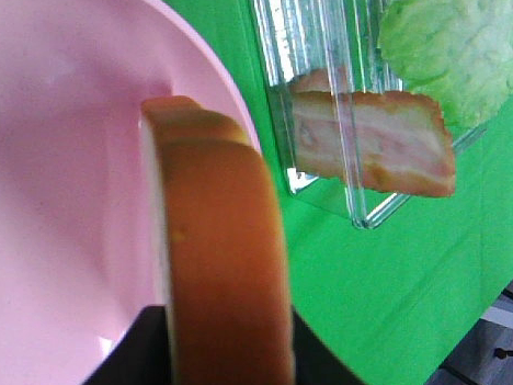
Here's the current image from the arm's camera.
<question>Looking at this image, which object is closer to the gripper's fingertips: the lettuce or the bacon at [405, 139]?
[1] the bacon
[2] the lettuce</question>
<answer>[1]</answer>
<question>Toward which side of the frame must the lettuce be moved to get to the plate at [10, 71]? Select left or right.
[1] right
[2] left</question>
<answer>[2]</answer>
<question>Does sliding the plate at [10, 71] across to the lettuce bring it closer to the camera or take it farther from the camera?
[1] farther
[2] closer</question>
<answer>[1]</answer>
